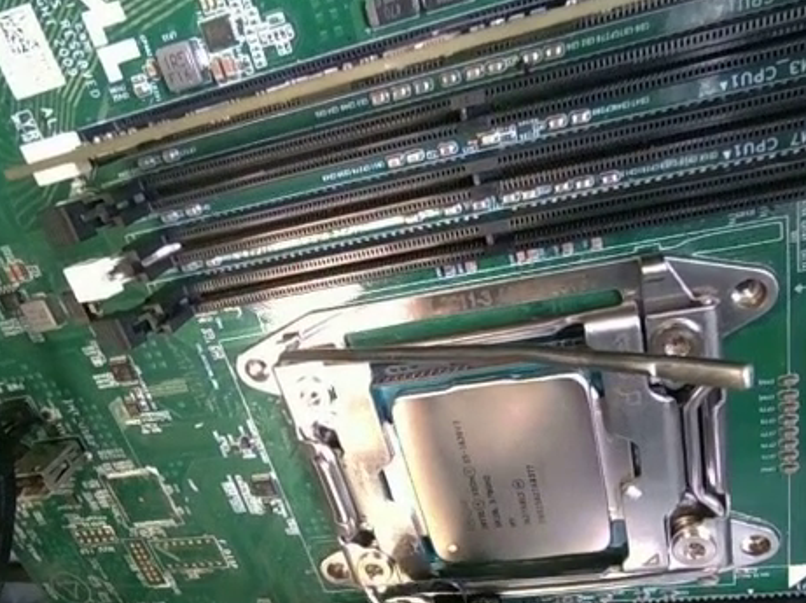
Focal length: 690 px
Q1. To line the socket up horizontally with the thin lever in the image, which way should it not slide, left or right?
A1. right

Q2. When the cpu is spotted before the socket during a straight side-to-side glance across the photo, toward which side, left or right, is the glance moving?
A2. right

